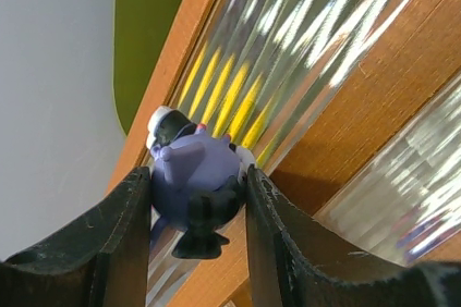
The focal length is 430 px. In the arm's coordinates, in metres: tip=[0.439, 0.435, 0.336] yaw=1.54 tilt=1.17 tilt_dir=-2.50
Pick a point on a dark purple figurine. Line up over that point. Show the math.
Dark purple figurine: pixel (198, 174)
Going straight down, the gripper lands at: (252, 171)
Error right in the image ≈ 0.014 m (measured in the arm's xy plane; from this camera angle, the point appears left of the landing spot)
Error up in the image ≈ 0.004 m
Image right, in the arm's axes = (cos(yaw), sin(yaw)) = (cos(1.54), sin(1.54)) = (0.031, 1.000)
Image up, in the arm's axes = (-sin(yaw), cos(yaw)) = (-1.000, 0.031)
Move = error right · image right + error up · image up = 0.014 · (0.031, 1.000) + 0.004 · (-1.000, 0.031) = (-0.004, 0.014) m
Goal = tip + move = (0.439, 0.435) + (-0.004, 0.014) = (0.435, 0.449) m
Distance to move = √((-0.004)² + 0.014²) = 0.015 m
Lined up to begin with (within 0.02 m)? 0.015 < 0.02, so yes
